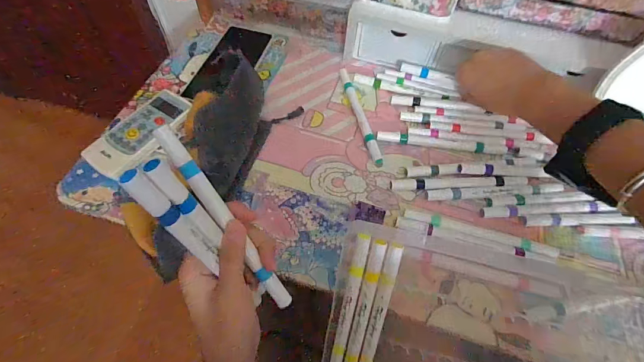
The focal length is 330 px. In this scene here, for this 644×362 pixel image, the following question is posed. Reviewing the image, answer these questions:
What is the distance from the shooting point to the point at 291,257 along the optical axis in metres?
0.347

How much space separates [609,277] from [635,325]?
0.155 ft

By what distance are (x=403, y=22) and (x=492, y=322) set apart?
0.380 meters

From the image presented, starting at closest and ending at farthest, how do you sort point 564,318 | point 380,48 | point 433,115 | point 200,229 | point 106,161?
point 200,229 < point 564,318 < point 106,161 < point 433,115 < point 380,48

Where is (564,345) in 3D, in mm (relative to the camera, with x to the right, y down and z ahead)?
(226, 154, 310)

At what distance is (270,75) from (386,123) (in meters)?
0.187

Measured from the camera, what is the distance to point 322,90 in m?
0.476

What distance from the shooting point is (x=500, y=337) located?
316 mm

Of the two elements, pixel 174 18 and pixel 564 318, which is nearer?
pixel 564 318

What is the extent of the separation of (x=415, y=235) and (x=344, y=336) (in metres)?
0.125

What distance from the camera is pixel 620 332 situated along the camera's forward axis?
31.8 cm

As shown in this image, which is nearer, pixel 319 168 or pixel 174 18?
pixel 319 168

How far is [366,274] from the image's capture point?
30.1 centimetres

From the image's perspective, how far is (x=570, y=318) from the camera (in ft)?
1.054

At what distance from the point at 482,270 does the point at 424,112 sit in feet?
0.702

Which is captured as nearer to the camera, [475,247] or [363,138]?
[475,247]

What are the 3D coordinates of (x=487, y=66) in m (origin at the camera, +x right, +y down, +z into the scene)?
(0.190, -0.131, 0.379)

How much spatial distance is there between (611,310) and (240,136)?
0.437 metres

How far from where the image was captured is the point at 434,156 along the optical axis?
0.414m

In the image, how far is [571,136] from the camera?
0.291 m

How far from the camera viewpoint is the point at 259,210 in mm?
371

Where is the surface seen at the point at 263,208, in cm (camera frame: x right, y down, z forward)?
(-6.6, 3.1, 37.4)

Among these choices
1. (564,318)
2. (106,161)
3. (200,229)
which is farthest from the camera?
(106,161)
